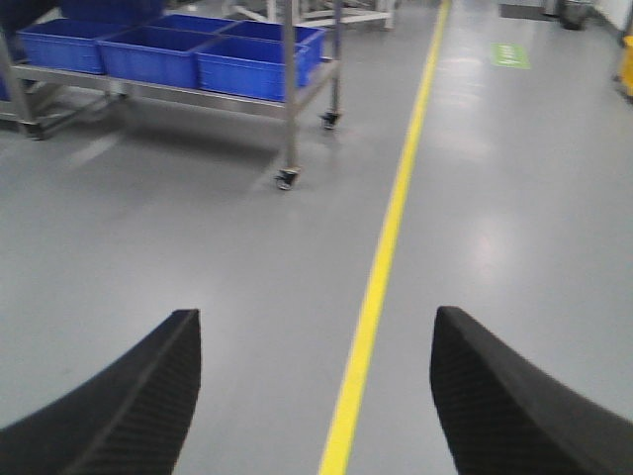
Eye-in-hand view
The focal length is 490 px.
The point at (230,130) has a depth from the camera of 274 centimeters.
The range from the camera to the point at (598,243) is 192 centimeters.
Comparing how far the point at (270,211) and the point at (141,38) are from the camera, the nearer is the point at (270,211).
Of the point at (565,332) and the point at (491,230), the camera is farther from the point at (491,230).
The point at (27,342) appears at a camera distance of 143 centimeters.
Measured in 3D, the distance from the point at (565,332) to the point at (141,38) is 227 centimeters.
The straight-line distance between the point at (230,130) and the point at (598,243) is 187 centimeters.
